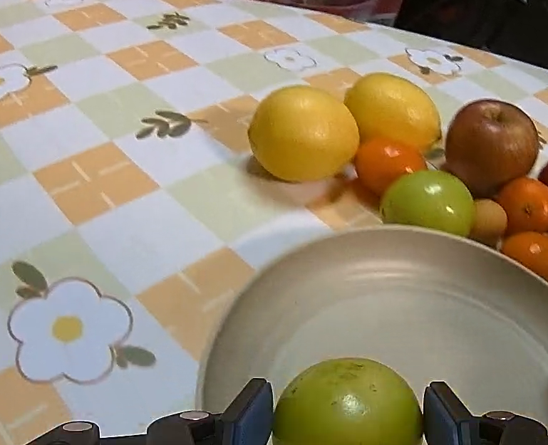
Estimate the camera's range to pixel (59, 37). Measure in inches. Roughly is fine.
approximately 16 inches
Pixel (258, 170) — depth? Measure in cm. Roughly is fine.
approximately 32 centimetres
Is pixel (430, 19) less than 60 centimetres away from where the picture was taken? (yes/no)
no
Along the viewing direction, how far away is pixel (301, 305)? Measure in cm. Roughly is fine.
approximately 23 centimetres
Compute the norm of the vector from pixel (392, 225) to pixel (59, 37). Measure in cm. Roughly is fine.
approximately 33 centimetres
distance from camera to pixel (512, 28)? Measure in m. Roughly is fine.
approximately 1.27 metres
